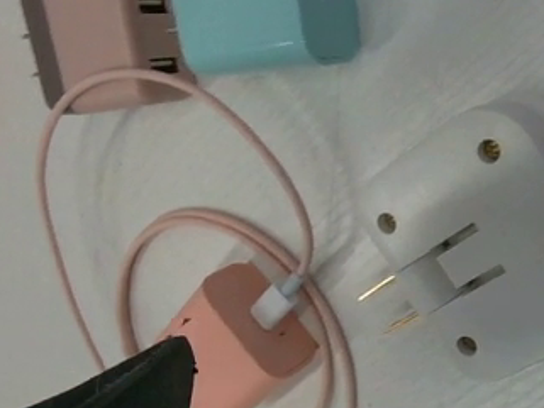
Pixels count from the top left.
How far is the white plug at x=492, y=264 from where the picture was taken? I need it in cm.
16.2
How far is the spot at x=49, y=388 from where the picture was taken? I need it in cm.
33.7
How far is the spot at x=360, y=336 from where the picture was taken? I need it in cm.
21.3
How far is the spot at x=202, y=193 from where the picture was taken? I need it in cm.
24.0
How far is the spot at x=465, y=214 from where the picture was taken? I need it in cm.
16.3
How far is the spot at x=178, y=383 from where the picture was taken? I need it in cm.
14.3
